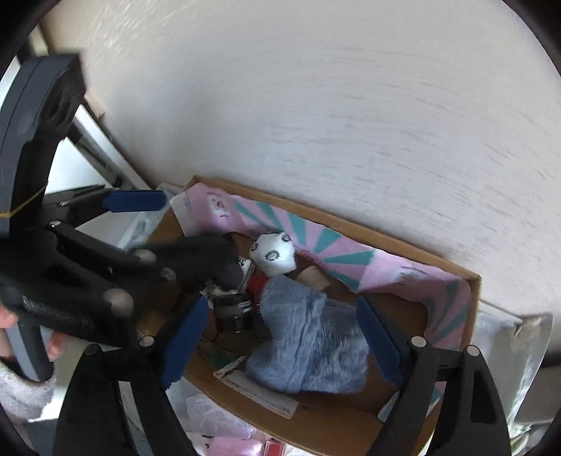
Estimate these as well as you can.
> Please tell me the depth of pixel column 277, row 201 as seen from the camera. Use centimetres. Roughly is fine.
18 cm, roughly.
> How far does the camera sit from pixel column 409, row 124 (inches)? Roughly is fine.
Its depth is about 3 in.
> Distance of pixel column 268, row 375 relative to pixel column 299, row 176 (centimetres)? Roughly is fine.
Close to 15 cm.
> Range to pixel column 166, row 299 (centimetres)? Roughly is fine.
About 24 cm.
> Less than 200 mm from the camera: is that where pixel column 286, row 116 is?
Yes
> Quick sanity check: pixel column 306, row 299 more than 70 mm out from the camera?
Yes
